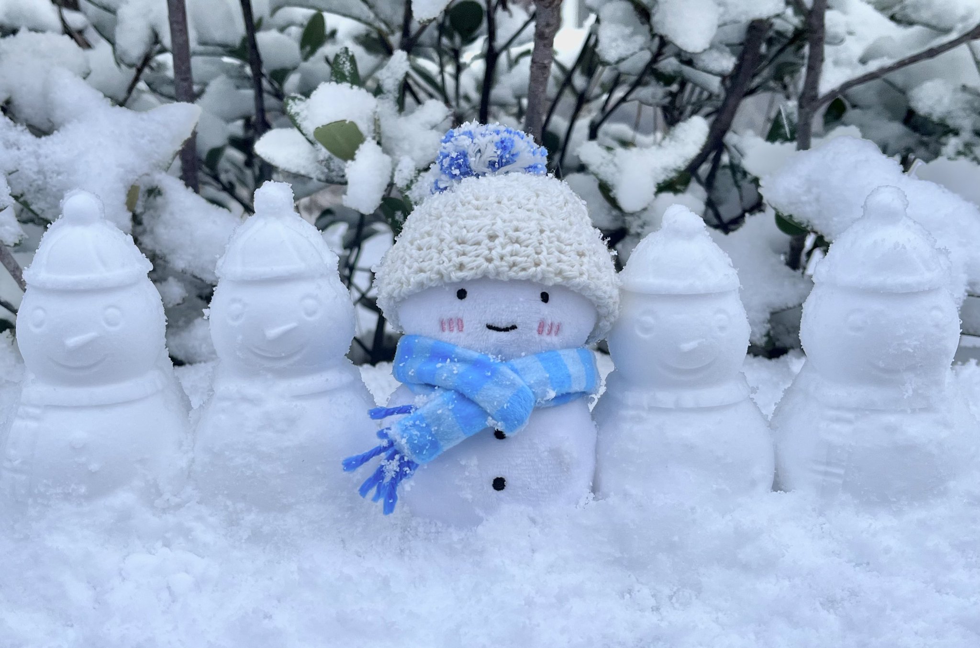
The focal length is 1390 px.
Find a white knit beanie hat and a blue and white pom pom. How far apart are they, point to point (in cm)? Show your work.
White knit beanie hat: at (498, 227), depth ≈ 50.3 cm
Blue and white pom pom: at (485, 154), depth ≈ 53.0 cm
Gap in the image plane ≈ 3.0 cm
Depth gap = 53.0 - 50.3 = 2.7 cm
Straight-line distance = √(gap in the image plane² + depth gap²) = √(3.0² + 2.7²) = 4.0 cm
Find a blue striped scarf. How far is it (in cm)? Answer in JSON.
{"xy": [465, 402], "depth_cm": 50.1}
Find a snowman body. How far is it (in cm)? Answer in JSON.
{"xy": [280, 368], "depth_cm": 52.0}
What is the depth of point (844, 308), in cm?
51.2
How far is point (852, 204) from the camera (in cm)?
61.4
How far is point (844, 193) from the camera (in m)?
0.618
